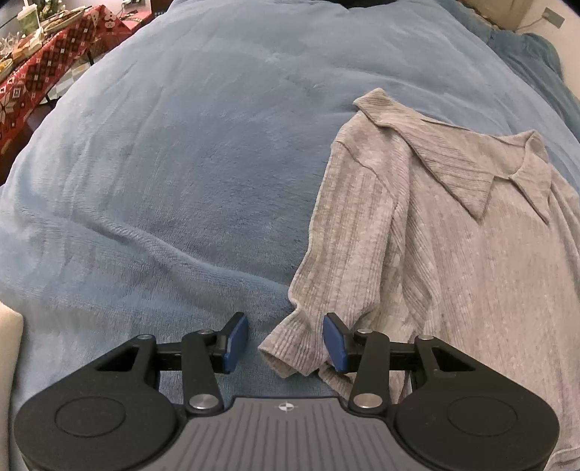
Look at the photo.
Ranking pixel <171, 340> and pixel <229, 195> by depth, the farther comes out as pixel <229, 195>.
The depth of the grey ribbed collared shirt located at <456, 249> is 221 millimetres.
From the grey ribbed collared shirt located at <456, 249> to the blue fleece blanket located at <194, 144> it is 249 millimetres.
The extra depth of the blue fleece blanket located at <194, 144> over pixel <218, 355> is 124 millimetres.
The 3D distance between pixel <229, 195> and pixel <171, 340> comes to 114 millimetres.
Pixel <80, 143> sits 216 millimetres from the camera.
